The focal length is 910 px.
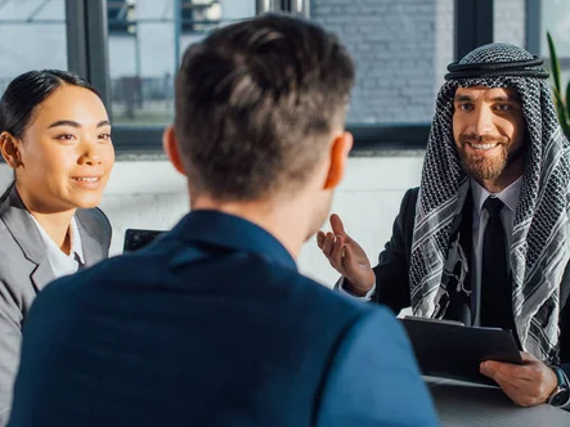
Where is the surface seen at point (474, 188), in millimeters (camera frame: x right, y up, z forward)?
(464, 62, 2217)

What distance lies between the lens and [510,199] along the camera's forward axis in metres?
2.14

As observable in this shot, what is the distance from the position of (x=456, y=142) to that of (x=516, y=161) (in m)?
0.16

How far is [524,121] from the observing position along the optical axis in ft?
6.97

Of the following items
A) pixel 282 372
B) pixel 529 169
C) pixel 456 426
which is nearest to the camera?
pixel 282 372

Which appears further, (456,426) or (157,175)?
(157,175)

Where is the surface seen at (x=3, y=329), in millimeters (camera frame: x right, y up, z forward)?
(-478, -198, 1570)

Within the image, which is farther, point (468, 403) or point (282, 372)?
point (468, 403)

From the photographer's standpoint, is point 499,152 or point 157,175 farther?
point 157,175

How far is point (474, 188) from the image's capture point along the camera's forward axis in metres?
2.22

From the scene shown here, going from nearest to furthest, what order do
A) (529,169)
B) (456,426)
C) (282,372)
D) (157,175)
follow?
(282,372), (456,426), (529,169), (157,175)

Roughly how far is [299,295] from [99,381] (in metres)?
0.19

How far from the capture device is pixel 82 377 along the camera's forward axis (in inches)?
31.7

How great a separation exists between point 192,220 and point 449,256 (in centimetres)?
146

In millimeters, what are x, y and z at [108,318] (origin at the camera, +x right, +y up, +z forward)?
(-154, -92, 807)

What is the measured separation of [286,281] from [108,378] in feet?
0.58

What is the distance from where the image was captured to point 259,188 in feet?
2.70

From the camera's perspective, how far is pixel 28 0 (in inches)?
172

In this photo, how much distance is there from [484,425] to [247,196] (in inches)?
37.3

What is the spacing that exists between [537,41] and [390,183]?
123 cm

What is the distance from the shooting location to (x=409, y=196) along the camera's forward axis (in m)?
2.38

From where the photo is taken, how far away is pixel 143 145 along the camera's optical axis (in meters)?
4.40

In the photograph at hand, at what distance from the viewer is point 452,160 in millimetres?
2234
